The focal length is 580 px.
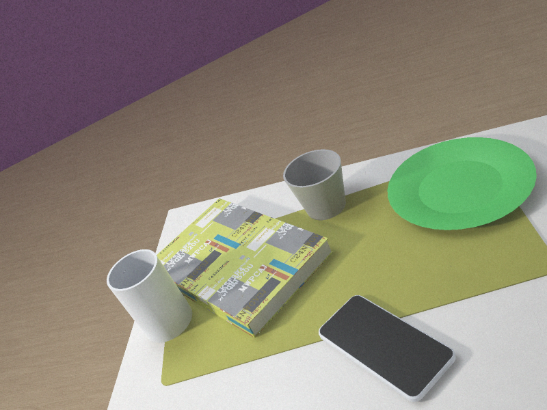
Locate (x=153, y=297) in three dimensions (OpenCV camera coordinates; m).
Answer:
(-0.152, 0.117, 0.728)

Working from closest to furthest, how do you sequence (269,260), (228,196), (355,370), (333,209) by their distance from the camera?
(355,370) < (269,260) < (333,209) < (228,196)

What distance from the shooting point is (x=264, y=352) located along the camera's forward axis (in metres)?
0.70

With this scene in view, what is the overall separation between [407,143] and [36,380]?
5.241 feet

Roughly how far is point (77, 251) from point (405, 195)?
1970mm

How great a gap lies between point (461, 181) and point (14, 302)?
2.08 metres

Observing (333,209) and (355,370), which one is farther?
(333,209)

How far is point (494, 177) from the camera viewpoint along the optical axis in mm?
788

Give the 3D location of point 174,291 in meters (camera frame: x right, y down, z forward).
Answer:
(-0.131, 0.114, 0.758)

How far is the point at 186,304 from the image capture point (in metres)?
0.79

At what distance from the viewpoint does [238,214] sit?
0.89 m

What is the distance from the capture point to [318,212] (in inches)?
32.97

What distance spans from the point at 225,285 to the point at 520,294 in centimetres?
36.6

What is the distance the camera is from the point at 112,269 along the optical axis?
752mm

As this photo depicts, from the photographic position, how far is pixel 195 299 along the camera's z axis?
0.80m

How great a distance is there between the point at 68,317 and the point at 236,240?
1543 millimetres

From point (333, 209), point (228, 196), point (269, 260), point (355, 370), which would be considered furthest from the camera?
point (228, 196)

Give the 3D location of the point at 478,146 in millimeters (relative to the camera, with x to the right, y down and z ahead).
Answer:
(298, -85, 837)

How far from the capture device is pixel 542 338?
1.939 feet

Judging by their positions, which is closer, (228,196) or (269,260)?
(269,260)

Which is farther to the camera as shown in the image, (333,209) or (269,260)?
(333,209)

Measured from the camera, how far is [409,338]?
634 millimetres

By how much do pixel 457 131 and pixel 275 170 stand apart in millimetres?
746
